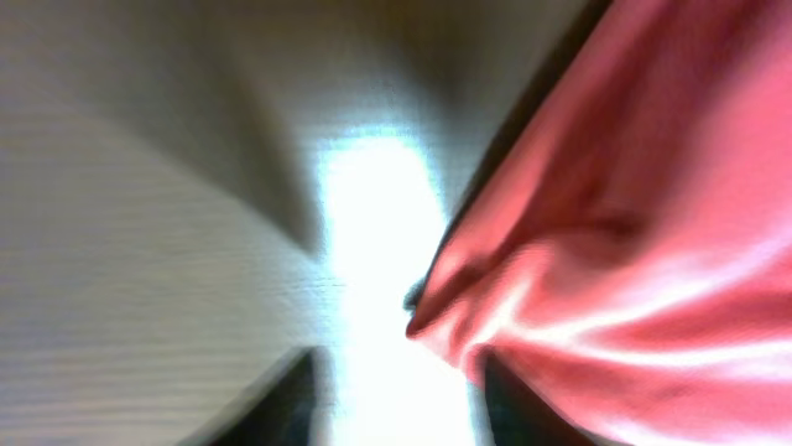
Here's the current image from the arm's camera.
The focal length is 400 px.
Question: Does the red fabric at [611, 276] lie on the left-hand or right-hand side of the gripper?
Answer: Right

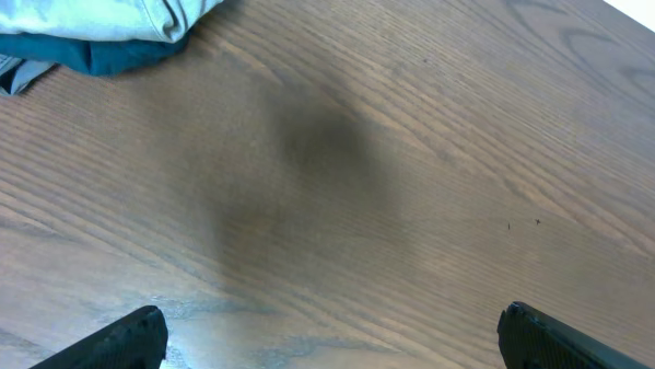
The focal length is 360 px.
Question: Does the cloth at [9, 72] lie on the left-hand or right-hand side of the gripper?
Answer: Left

